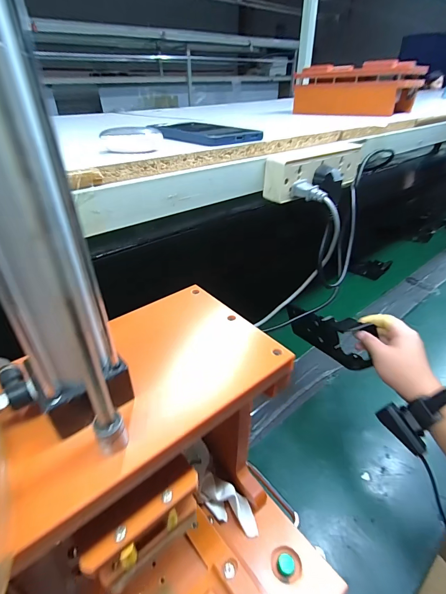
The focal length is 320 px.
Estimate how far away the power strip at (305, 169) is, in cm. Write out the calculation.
Edges: (263, 182), (360, 162)
Real size ≈ 13.1 cm
Apparent size = sqrt((360 - 263)^2 + (182 - 162)^2) = 99 px
Depth = focal length * real size / apparent size = 320 * 13.1 / 99 = 42.3 cm
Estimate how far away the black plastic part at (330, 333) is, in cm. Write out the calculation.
Edges: (288, 315), (378, 335)
Real size ≈ 17.3 cm
Apparent size = sqrt((378 - 288)^2 + (335 - 315)^2) = 92 px
Depth = focal length * real size / apparent size = 320 * 17.3 / 92 = 60.2 cm
